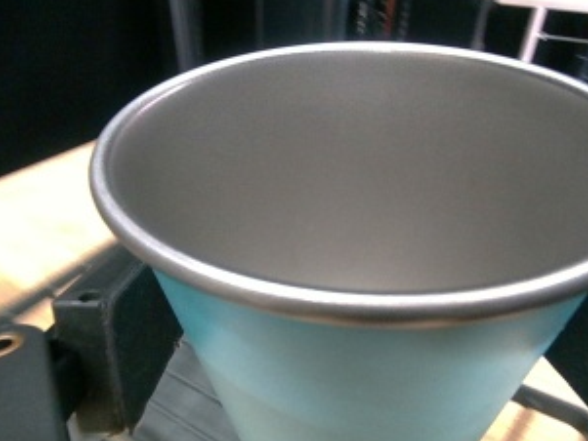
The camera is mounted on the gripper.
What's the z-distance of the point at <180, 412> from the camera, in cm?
24.5 cm
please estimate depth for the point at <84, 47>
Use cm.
81.7 cm
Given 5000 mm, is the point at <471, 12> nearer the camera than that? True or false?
True
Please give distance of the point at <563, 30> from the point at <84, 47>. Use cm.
181.3 cm
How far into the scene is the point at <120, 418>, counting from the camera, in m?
0.071 m
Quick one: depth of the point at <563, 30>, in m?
1.710 m
